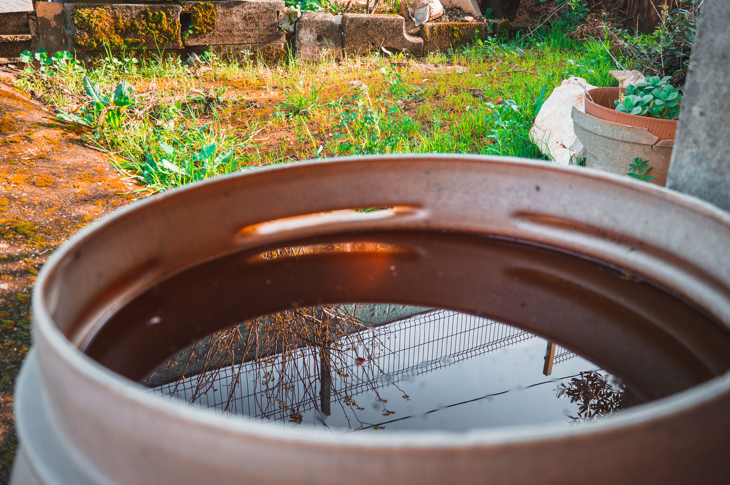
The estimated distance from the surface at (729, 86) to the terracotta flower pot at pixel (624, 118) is 25.2 inches.
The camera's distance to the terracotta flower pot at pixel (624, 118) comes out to 72.7 inches.
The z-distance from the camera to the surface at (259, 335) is 46.8 inches.
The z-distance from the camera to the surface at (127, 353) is 44.6 inches.
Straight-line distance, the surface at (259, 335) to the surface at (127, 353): 8.0 inches.
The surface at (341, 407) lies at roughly 43.2 inches from the camera.
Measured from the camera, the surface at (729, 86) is 47.7 inches away.
